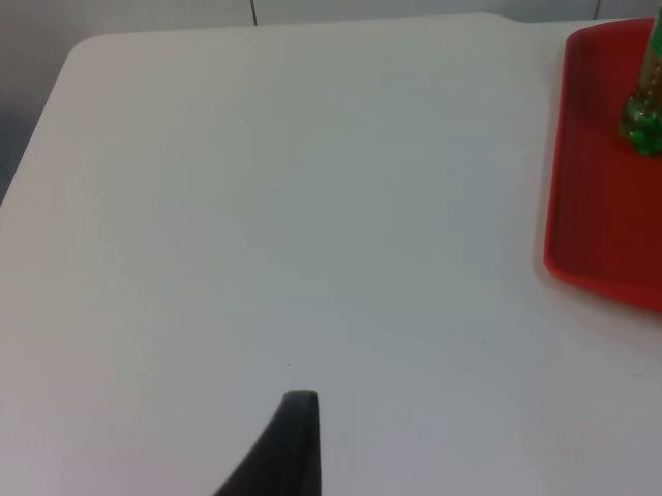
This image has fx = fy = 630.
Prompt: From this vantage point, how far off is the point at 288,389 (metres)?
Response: 0.439

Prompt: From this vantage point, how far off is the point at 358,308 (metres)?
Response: 0.479

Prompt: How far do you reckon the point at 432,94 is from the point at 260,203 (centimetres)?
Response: 21.9

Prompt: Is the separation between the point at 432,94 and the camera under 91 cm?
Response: yes

